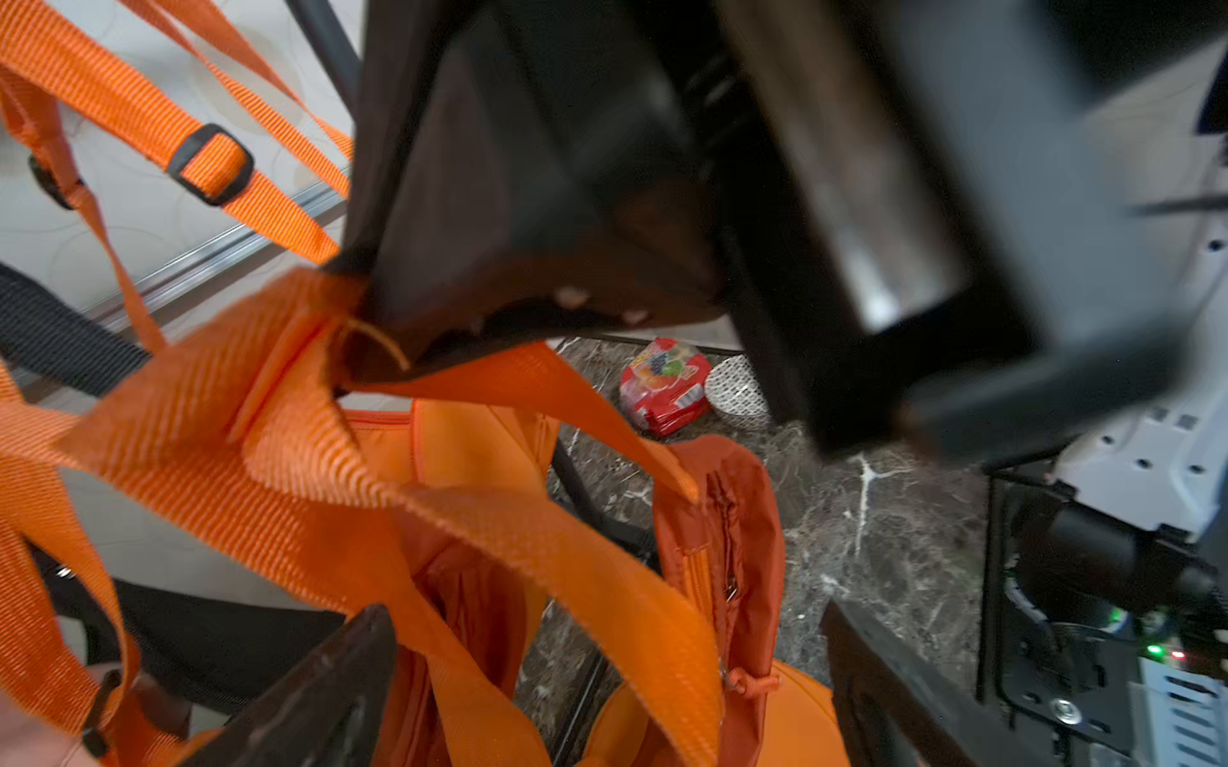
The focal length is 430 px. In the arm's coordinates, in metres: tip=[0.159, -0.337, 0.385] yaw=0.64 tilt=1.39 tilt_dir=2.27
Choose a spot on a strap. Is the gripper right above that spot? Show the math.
Strap: at (266, 214)
Spot straight below the gripper: below the picture
Gap right in the picture ~ -0.150 m
Gap up in the picture ~ 0.167 m
Picture right, in the arm's axes = (cos(yaw), sin(yaw)) = (cos(0.64), sin(0.64)) = (0.802, 0.597)
Picture up, in the arm's axes = (-sin(yaw), cos(yaw)) = (-0.597, 0.802)
Move = gap right * picture right + gap up * picture up = -0.150 * (0.802, 0.597) + 0.167 * (-0.597, 0.802) = (-0.220, 0.044) m
Target = tip + move = (0.159, -0.337) + (-0.220, 0.044) = (-0.061, -0.293) m
Distance to move = sqrt((-0.220)**2 + 0.044**2) = 0.224 m
Lined up (within 0.02 m)? 0.224 >= 0.02, so no
